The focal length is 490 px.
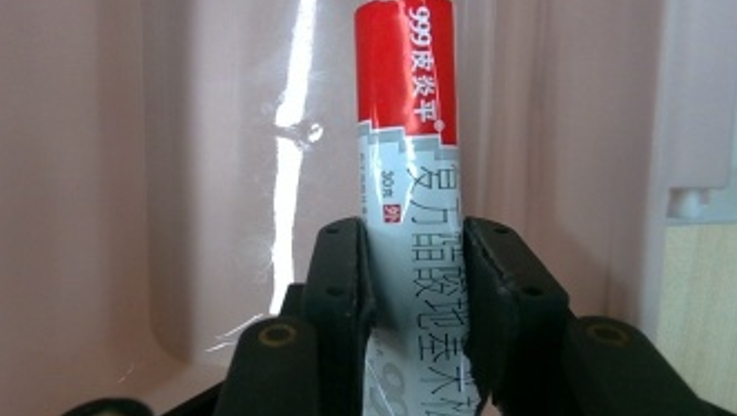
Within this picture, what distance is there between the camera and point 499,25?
19.3 cm

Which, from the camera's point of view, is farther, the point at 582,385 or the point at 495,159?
the point at 495,159

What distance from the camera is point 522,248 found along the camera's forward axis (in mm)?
92

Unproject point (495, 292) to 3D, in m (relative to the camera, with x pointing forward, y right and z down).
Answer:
(0.081, 0.021, 0.014)

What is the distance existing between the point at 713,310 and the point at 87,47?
261 millimetres

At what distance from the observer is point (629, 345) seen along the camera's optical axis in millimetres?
66

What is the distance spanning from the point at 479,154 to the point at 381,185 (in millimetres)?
107

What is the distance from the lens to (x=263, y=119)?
0.670 ft

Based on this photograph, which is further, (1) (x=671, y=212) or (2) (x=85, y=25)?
(2) (x=85, y=25)

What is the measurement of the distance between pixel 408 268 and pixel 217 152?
0.449ft

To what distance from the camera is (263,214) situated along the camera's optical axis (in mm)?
208

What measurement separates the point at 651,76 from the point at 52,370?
177 millimetres

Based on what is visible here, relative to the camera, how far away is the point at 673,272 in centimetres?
19.5

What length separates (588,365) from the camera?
0.201 ft

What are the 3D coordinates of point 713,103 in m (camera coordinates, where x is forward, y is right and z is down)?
(0.068, 0.049, -0.015)

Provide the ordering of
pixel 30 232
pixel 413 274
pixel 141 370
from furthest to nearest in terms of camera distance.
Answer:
1. pixel 141 370
2. pixel 30 232
3. pixel 413 274

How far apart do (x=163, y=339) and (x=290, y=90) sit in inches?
4.84

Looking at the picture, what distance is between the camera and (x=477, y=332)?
9.0cm

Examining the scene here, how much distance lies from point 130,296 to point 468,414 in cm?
15.7

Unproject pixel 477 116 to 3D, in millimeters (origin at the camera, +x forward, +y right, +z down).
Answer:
(197, 44, -37)

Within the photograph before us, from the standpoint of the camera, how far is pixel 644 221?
2.82 inches

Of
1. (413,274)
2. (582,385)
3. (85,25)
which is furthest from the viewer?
(85,25)

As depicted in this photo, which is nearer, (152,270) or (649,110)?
(649,110)
